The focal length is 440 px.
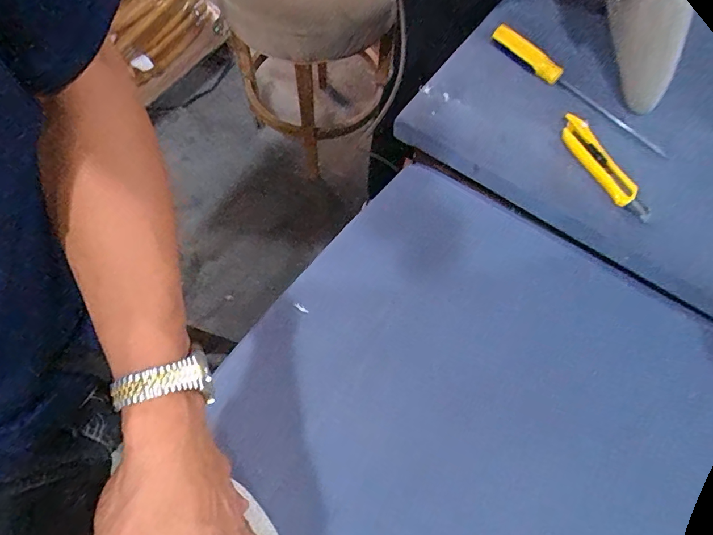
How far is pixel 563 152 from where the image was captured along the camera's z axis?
1.812 feet

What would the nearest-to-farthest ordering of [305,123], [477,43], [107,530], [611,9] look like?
[107,530] < [611,9] < [477,43] < [305,123]

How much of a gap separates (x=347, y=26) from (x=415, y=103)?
0.56 m

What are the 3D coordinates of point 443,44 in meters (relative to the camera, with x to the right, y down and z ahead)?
(0.141, -0.365, 0.719)

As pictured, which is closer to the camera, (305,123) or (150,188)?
(150,188)

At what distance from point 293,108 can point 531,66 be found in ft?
4.18

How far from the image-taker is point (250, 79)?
1424 millimetres

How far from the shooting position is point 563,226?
562 millimetres

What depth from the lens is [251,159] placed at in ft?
5.13

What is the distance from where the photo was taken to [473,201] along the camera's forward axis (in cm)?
58.7

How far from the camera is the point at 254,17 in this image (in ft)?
3.38

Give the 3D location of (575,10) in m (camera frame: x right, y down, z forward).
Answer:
(0.268, -0.314, 0.538)

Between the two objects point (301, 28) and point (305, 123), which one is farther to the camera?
point (305, 123)

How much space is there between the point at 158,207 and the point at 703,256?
0.58 meters

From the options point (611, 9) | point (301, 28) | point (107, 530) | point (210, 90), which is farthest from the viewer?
point (210, 90)

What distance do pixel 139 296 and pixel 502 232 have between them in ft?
1.41

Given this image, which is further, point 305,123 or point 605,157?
point 305,123

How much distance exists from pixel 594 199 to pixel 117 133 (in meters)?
0.51

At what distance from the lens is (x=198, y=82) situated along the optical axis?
1719 millimetres

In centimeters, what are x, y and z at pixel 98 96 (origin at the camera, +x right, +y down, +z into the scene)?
(-15.2, -10.1, 25.9)

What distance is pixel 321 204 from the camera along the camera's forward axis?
1.50 meters

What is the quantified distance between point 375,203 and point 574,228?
0.832ft

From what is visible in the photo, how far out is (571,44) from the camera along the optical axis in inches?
24.23
